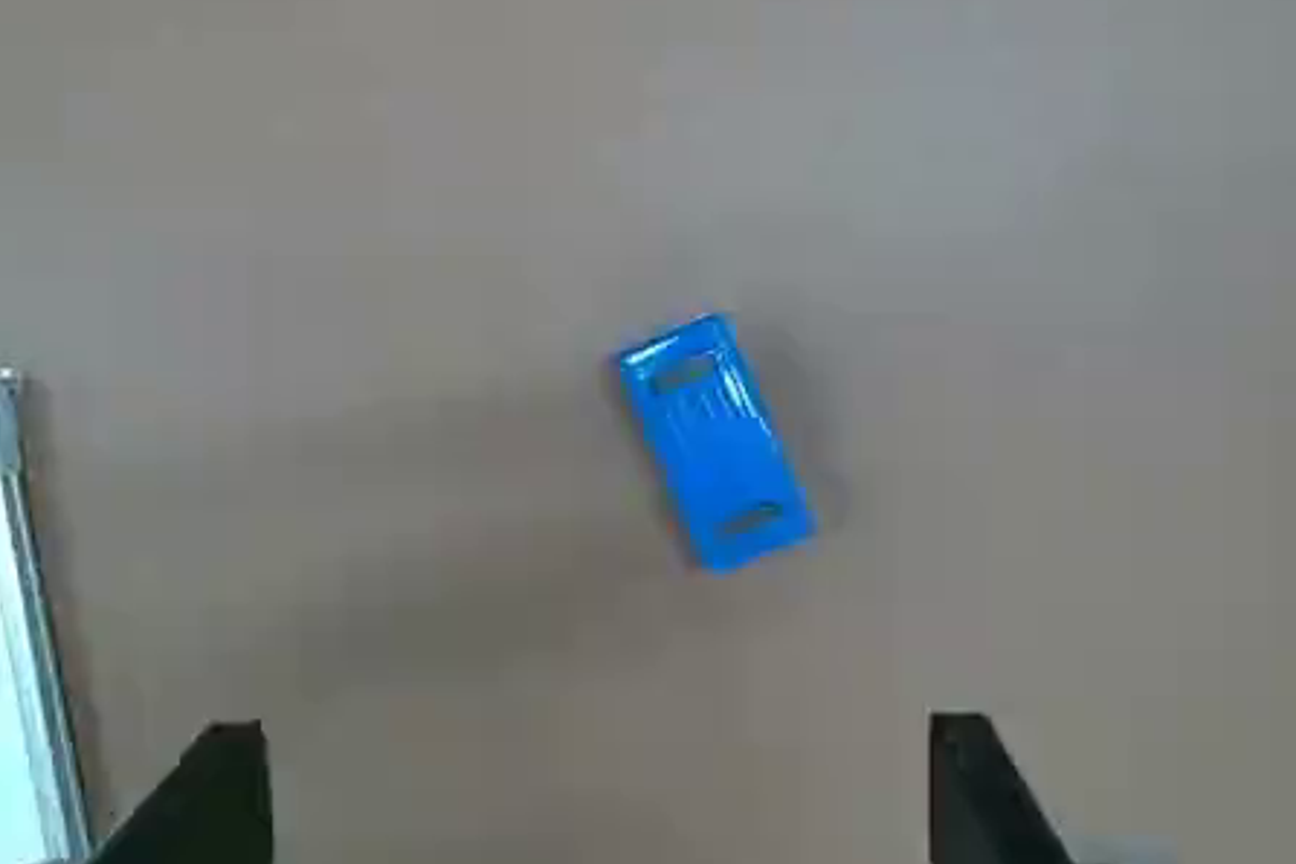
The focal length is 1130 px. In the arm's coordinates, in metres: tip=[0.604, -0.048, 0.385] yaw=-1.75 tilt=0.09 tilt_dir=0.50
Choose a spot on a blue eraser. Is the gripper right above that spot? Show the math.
Blue eraser: at (697, 398)
Going straight down, the gripper lands at: (697, 418)
Offset right in the picture: about 0.000 m
Offset up in the picture: about 0.008 m
Picture right, in the arm's axes = (cos(yaw), sin(yaw)) = (cos(-1.75), sin(-1.75)) = (-0.178, -0.984)
Picture up, in the arm's axes = (-sin(yaw), cos(yaw)) = (0.984, -0.178)
Move = offset right * picture right + offset up * picture up = 0.000 * (-0.178, -0.984) + 0.008 * (0.984, -0.178) = (0.008, -0.001) m
New position = tip + move = (0.604, -0.048) + (0.008, -0.001) = (0.612, -0.049) m
Length of the move = sqrt(0.008^2 + (-0.001)^2) = 0.008 m
Lined up (within 0.02 m)? 0.008 < 0.02, so yes
